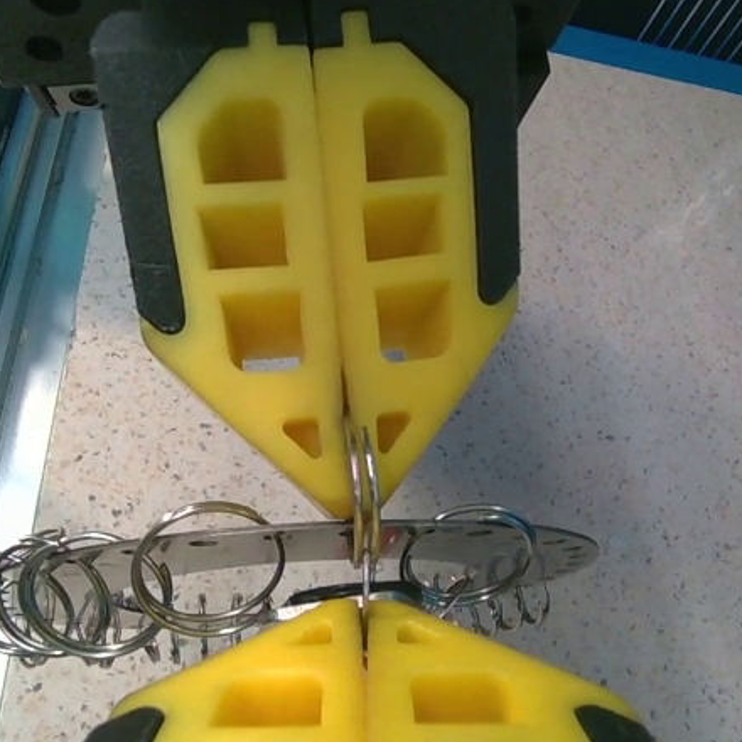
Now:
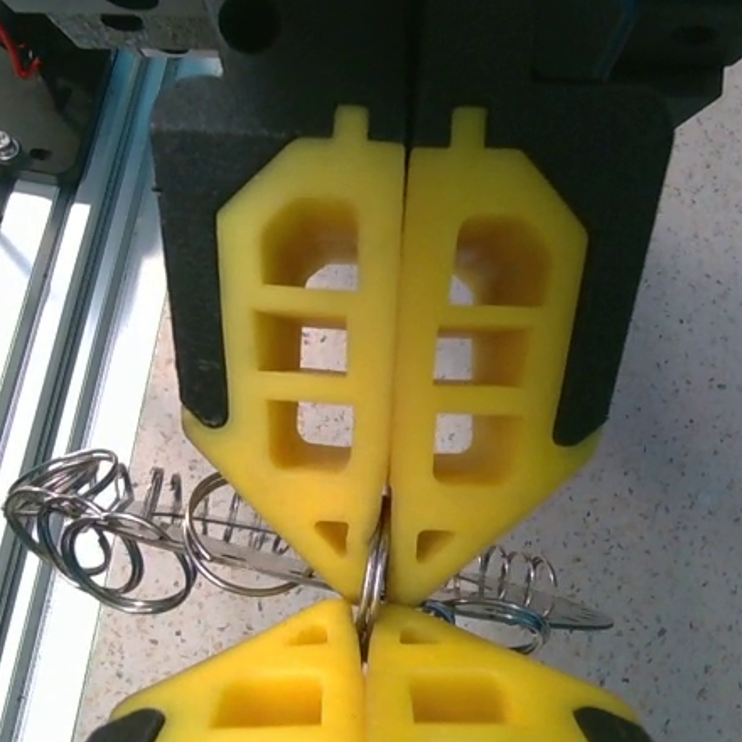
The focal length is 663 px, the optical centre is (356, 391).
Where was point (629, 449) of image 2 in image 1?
[538, 504]
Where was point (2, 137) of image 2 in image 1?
out of view
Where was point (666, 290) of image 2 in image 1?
[545, 357]
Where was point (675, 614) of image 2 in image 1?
[612, 662]
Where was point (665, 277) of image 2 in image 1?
[541, 345]
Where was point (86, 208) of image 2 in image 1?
out of view
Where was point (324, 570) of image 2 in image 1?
moved
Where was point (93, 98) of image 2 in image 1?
out of view
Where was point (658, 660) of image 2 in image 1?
hidden
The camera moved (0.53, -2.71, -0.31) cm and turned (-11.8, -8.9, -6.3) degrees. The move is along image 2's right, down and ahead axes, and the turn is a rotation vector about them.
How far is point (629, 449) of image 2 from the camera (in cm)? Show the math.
Match in image 1: (538, 504)
Lens distortion: small
With the camera's turn undone = (538, 504) rotated by (11.8, 8.9, 6.3) degrees = (644, 395)
Parallax in y = 395 - 449 = -54 px
Pixels from centre = 395 - 391 = 4 px
Depth = (focal length * move down - pixels from centre * move ahead) / parallax = (663 * (-2.71) - 4 * (-0.31)) / (-54) = (-1796.73 - (-1.24)) / (-54) = -1795.49 / (-54) = 33.2 cm
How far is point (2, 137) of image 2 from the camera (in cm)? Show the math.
Match in image 1: out of view, so can't triangulate
Depth: about 31.9 cm
